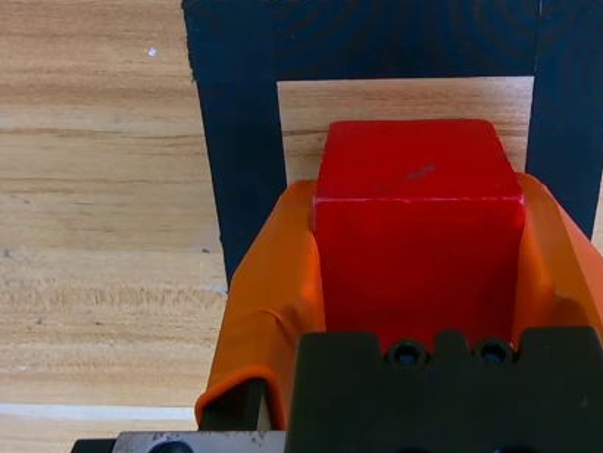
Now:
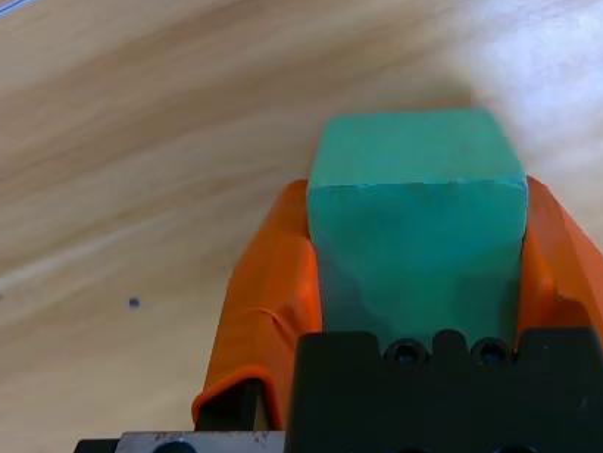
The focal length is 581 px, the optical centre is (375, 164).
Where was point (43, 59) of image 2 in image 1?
out of view
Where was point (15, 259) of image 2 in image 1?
out of view
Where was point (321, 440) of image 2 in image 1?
on the gripper
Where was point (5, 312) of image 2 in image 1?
out of view
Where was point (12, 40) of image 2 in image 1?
out of view
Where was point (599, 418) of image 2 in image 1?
on the gripper
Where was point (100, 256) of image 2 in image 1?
out of view
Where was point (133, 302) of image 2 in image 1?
out of view
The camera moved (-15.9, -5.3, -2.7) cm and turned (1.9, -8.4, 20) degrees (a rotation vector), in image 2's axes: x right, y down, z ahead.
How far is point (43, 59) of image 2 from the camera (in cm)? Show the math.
In image 1: out of view, so can't triangulate
Depth by eye ≈ 14.9 cm
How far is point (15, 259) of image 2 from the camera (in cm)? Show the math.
In image 1: out of view, so can't triangulate
Depth by eye ≈ 17.4 cm
